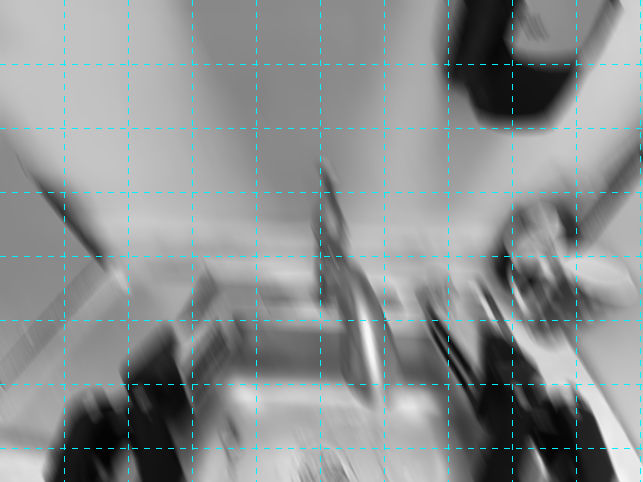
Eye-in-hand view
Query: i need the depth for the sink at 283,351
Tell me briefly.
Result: It's 48.2 centimeters away.
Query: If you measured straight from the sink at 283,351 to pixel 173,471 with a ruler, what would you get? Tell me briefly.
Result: My estimate is 43.1 centimeters.
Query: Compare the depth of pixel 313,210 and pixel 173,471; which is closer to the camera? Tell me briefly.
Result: Looks like pixel 173,471.
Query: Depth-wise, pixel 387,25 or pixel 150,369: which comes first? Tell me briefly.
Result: Looks like pixel 150,369.
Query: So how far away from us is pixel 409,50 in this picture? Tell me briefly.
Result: Its depth is about 30.8 centimeters.
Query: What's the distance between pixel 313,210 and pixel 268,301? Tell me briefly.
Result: It comes to 19.4 centimeters.
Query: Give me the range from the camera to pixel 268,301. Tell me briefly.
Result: That's 46.7 centimeters.
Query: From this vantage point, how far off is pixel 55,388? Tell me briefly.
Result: Around 35.5 centimeters.
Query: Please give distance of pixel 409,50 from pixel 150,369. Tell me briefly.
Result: It comes to 40.0 centimeters.
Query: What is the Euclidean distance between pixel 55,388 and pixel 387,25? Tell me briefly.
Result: 67.9 centimeters
